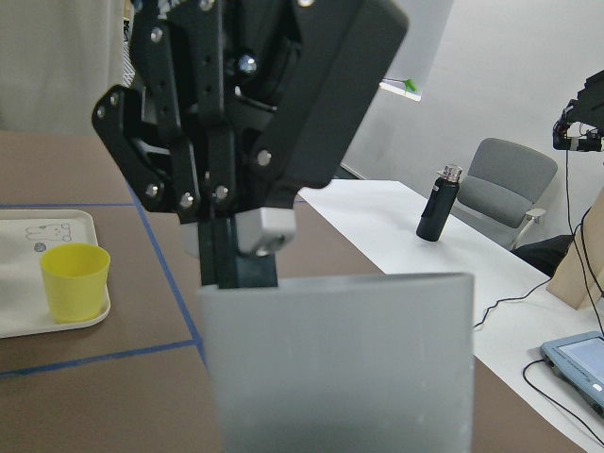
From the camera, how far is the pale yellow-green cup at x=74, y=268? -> It's 55.8 cm away.
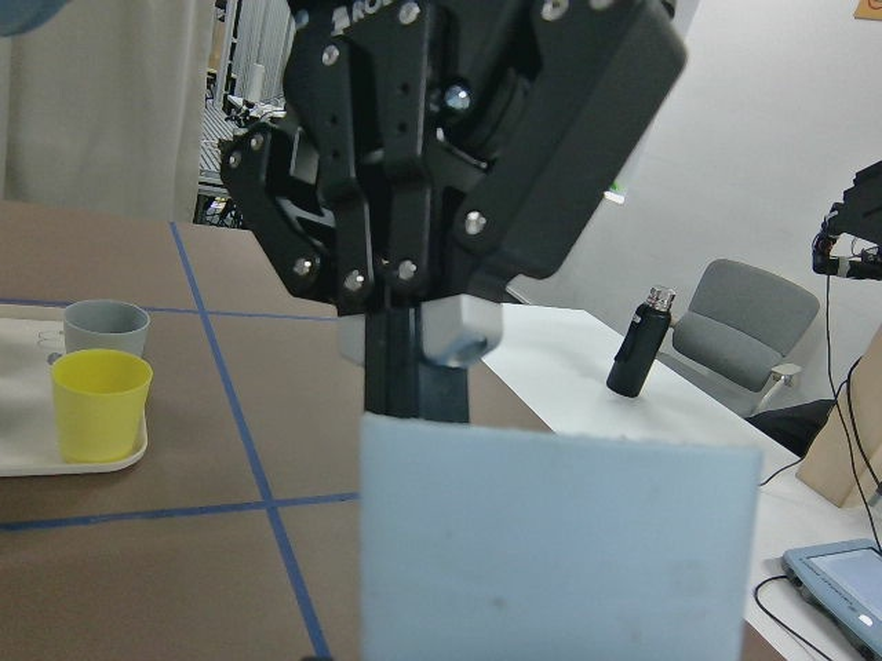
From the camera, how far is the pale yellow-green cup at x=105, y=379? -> It's 56.9 cm away.
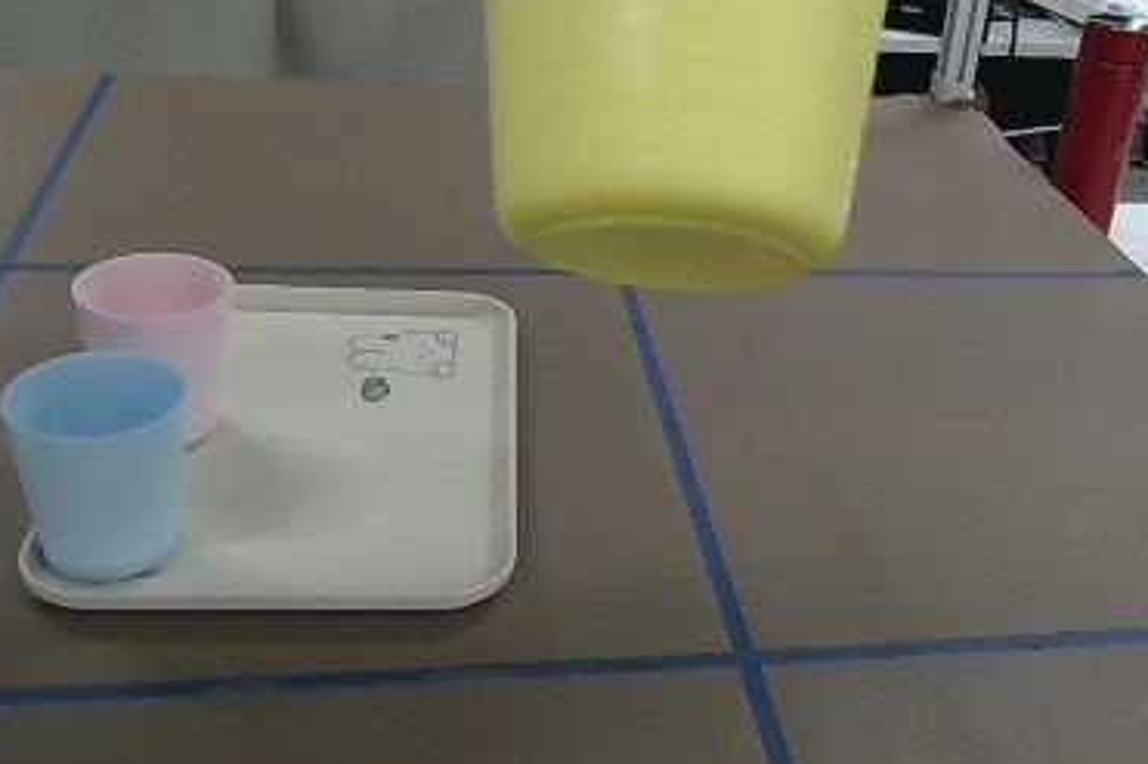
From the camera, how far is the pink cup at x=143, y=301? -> It's 76.9 cm away.
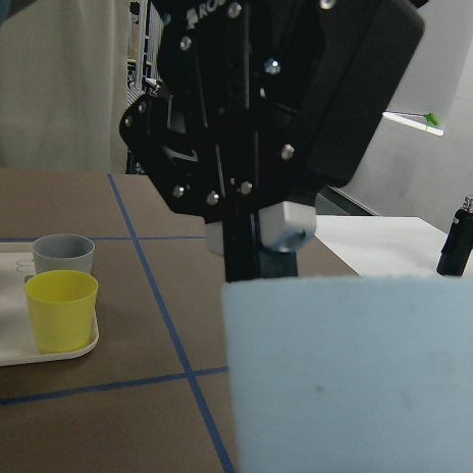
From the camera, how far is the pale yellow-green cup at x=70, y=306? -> It's 53.1 cm away.
